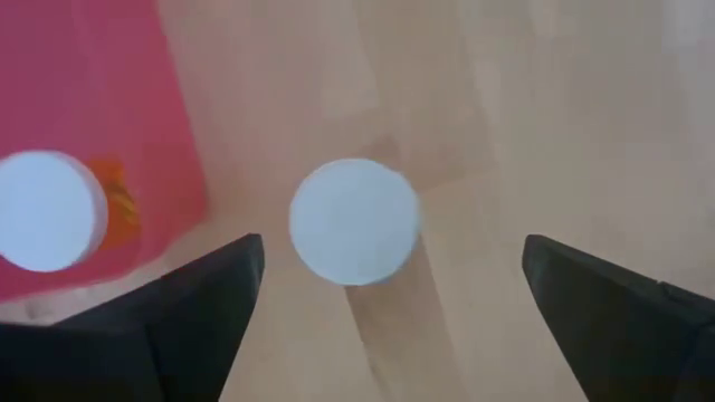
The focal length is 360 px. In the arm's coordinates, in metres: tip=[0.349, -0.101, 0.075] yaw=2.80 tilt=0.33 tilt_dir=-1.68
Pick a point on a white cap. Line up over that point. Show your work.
White cap: at (53, 199)
Where the gripper would land: (390, 250)
Gap right in the image ≈ -0.127 m
Gap up in the image ≈ 0.017 m
Image right, in the arm's axes = (cos(yaw), sin(yaw)) = (cos(2.80), sin(2.80)) = (-0.942, 0.335)
Image up, in the arm's axes = (-sin(yaw), cos(yaw)) = (-0.335, -0.942)
Move = gap right × image right + gap up × image up = -0.127 × (-0.942, 0.335) + 0.017 × (-0.335, -0.942) = (0.114, -0.059) m
Target = tip + move = (0.349, -0.101) + (0.114, -0.059) = (0.463, -0.160) m
Length of the move = √(0.114² + (-0.059)²) = 0.128 m
Lined up to begin with (within 0.02 m)? 0.128 ≥ 0.02, so no
